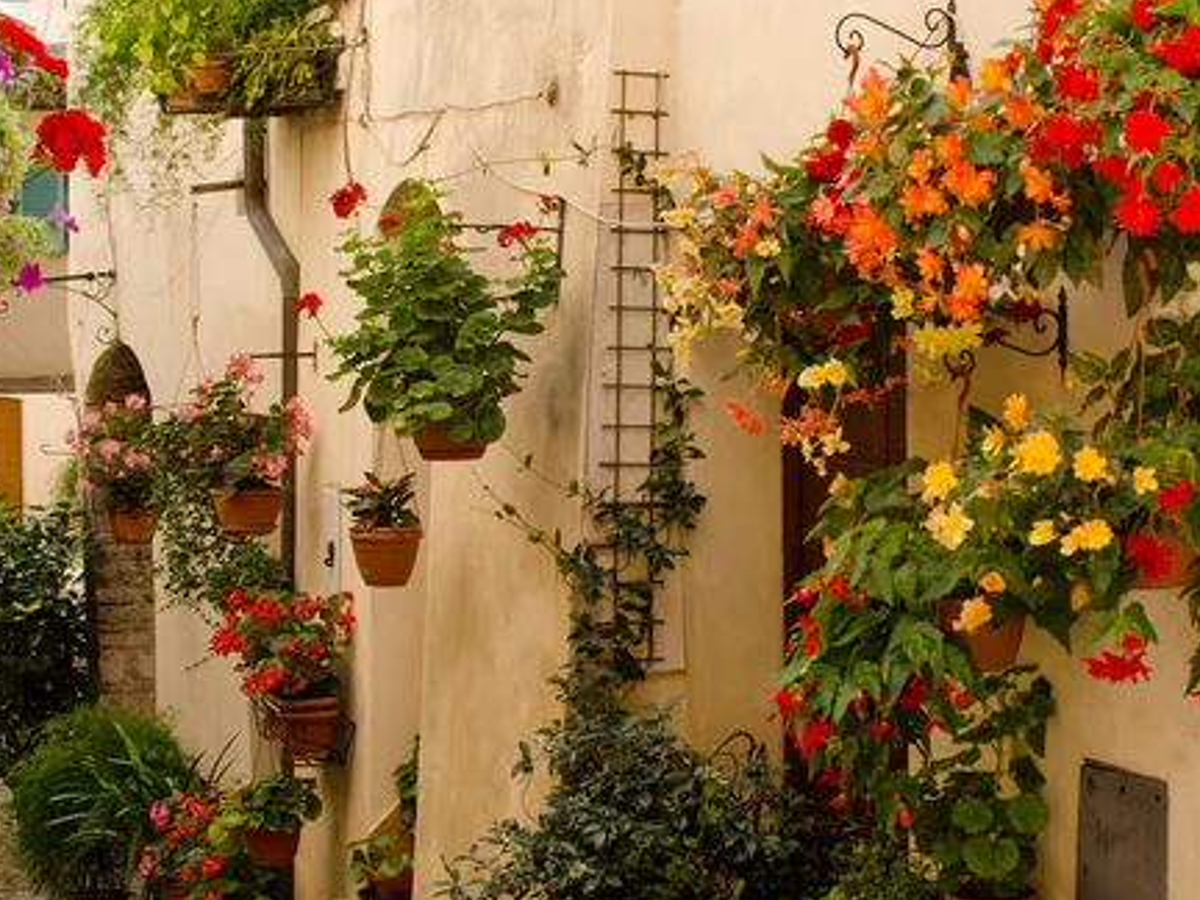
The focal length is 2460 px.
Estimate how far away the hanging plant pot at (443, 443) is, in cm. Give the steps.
Endpoints: (414, 433), (480, 459)
Actual size ≈ 25.0 cm
Size in the image = √((480 − 414)² + (459 − 433)²) = 71 px
Distance = focal length × actual size / size in the image = 2460 × 25.0 / 71 = 866.2 cm
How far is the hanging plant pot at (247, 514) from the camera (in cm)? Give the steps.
Endpoints: (212, 503), (283, 503)
Actual size ≈ 34.5 cm
Size in the image = 283 − 212 = 71 px
Distance = focal length × actual size / size in the image = 2460 × 34.5 / 71 = 1195.4 cm
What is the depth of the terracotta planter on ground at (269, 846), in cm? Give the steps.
Endpoints: (245, 846), (299, 846)
Actual size ≈ 26.1 cm
Size in the image = 299 − 245 = 54 px
Distance = focal length × actual size / size in the image = 2460 × 26.1 / 54 = 1189.0 cm
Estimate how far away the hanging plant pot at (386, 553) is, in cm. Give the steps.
Endpoints: (350, 537), (422, 537)
Actual size ≈ 30.0 cm
Size in the image = 422 − 350 = 72 px
Distance = focal length × actual size / size in the image = 2460 × 30.0 / 72 = 1025.0 cm
